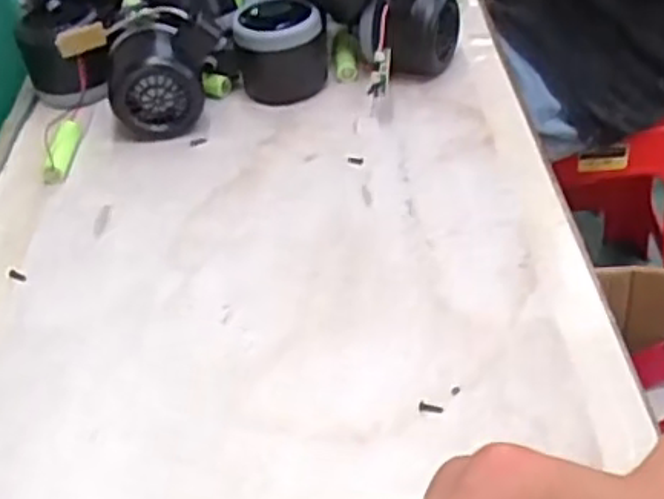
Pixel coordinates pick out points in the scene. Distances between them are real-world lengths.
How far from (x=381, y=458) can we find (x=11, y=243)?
0.830 feet

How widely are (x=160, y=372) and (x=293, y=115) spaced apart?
0.734 ft

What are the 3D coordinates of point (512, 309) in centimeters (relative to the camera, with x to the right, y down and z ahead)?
(8.9, 3.0, 41.8)

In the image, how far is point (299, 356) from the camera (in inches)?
16.11

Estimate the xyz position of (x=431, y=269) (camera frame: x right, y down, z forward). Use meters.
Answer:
(0.052, 0.010, 0.447)

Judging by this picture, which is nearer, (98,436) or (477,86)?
(98,436)

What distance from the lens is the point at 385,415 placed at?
383 millimetres

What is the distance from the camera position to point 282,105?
588 mm

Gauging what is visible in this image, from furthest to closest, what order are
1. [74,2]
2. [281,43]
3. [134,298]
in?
[74,2]
[281,43]
[134,298]

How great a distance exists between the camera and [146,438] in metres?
0.389

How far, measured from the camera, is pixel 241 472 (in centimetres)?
36.6

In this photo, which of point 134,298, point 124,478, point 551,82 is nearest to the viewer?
point 124,478

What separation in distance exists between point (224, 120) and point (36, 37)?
129 millimetres

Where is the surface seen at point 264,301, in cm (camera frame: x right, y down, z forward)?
(-3.4, 2.6, 44.1)

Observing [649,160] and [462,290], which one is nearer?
[462,290]

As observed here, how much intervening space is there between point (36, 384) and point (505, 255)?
0.791 ft

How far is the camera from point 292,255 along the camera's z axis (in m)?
0.465

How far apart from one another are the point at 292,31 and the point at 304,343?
0.757 feet

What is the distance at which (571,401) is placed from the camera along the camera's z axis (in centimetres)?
37.0

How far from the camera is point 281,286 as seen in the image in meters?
0.446

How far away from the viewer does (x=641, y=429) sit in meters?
0.355

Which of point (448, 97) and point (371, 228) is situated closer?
point (371, 228)

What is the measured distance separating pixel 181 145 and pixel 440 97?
17.5 centimetres
